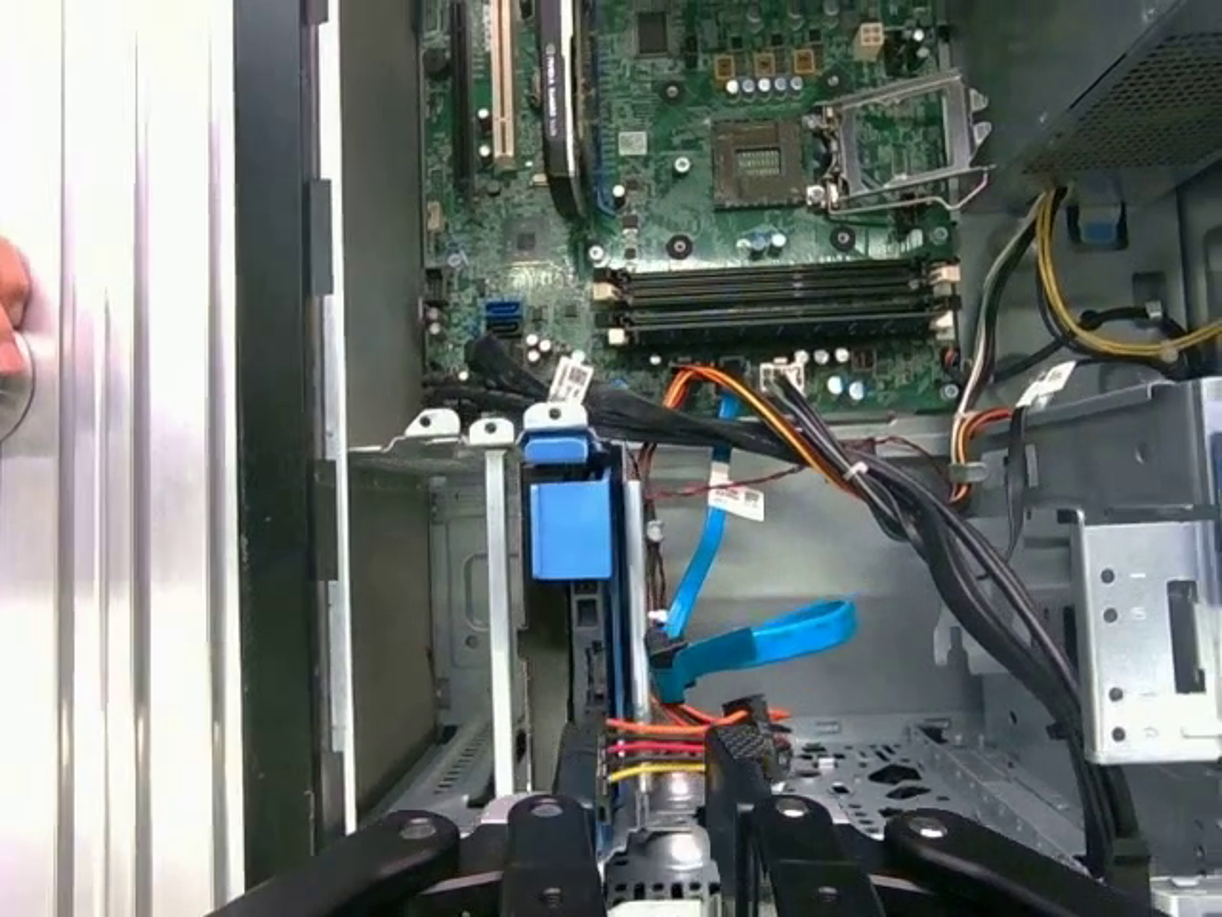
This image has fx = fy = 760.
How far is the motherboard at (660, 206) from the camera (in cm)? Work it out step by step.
Actual span ≈ 23.6 cm
Edges: (426, 206), (942, 206)
Span in pixels = 942 − 426 = 516 px
Distance from the camera = focal length × actual span / span in pixels = 760 × 23.6 / 516 = 34.8 cm
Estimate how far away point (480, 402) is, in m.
0.299
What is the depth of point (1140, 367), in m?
0.309
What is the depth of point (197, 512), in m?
0.378
